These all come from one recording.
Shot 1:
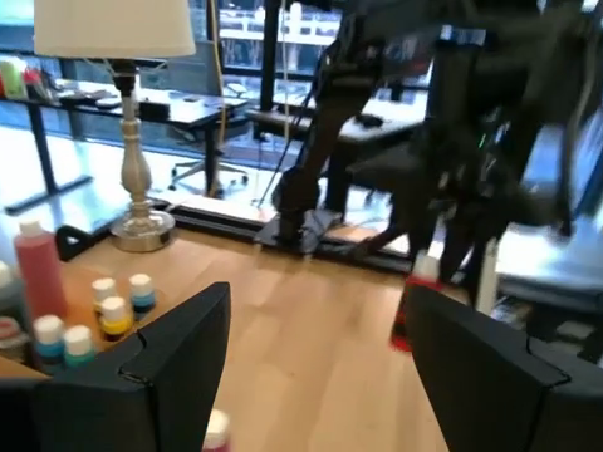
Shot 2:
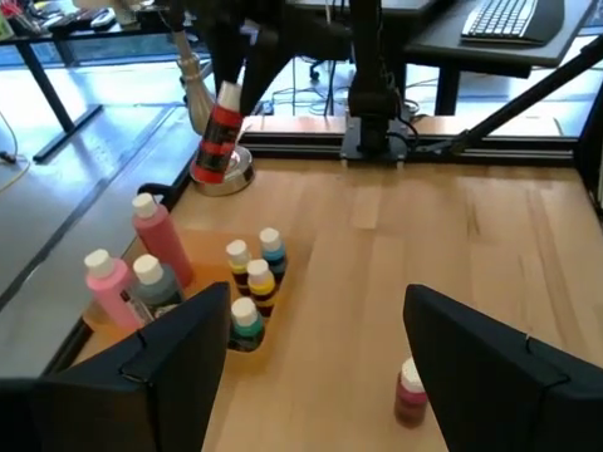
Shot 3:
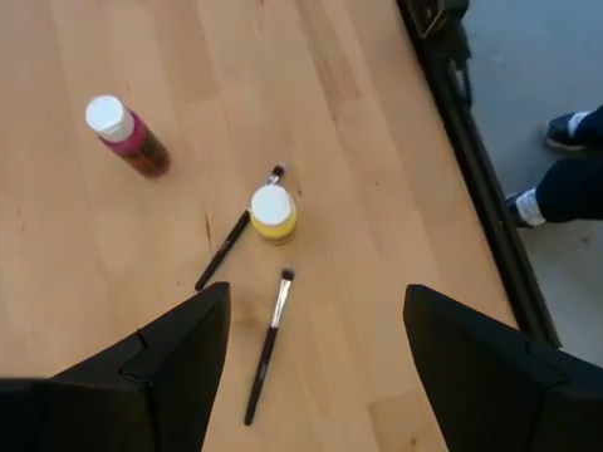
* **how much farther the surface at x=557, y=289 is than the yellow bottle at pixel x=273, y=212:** 0.93m.
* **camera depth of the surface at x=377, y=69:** 0.39m.
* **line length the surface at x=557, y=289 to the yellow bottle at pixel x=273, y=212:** 1.20m.
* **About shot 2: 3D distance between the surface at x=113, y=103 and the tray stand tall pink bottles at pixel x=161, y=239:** 3.16m.
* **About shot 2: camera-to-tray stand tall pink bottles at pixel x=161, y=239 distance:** 0.55m.
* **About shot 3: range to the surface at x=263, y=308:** 0.35m.
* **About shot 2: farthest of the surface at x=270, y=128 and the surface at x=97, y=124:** The surface at x=97, y=124.
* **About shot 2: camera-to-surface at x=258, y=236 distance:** 0.69m.
